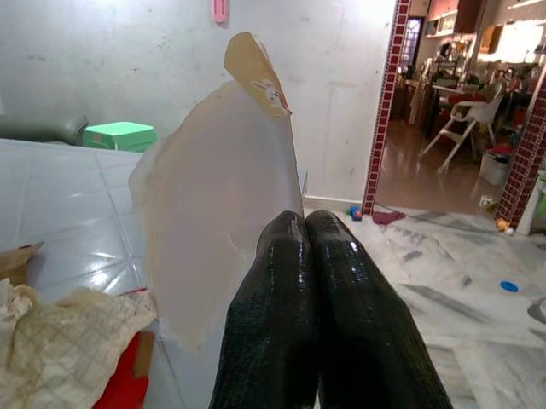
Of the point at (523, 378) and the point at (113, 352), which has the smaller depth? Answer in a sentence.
It looks like the point at (113, 352) is nearer.
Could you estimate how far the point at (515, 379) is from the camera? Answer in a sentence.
It's 43.4 inches away.
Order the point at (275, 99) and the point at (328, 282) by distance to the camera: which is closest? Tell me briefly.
The point at (328, 282), I think.
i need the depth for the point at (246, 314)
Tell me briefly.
Close to 2.4 inches.
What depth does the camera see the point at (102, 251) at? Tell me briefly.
Estimated at 15.7 inches.
